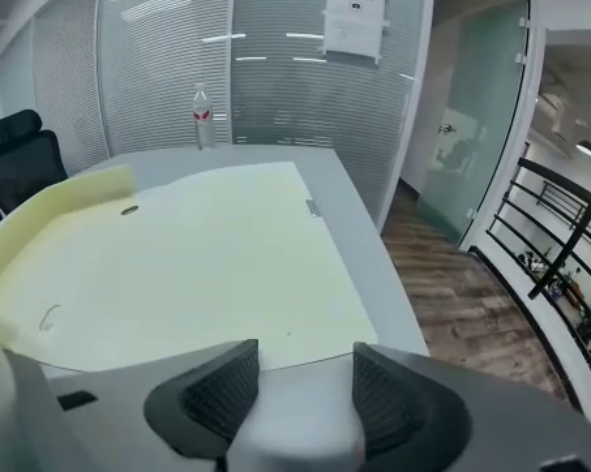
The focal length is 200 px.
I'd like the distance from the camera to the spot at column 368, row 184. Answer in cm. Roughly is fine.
Roughly 130 cm.
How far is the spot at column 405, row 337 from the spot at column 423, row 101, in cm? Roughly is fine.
Roughly 263 cm.
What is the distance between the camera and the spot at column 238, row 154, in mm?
Roughly 599 mm.
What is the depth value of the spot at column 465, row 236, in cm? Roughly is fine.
Roughly 140 cm.
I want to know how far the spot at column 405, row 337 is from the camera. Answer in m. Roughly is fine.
Roughly 0.12 m.
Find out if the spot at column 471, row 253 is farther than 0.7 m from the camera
Yes.
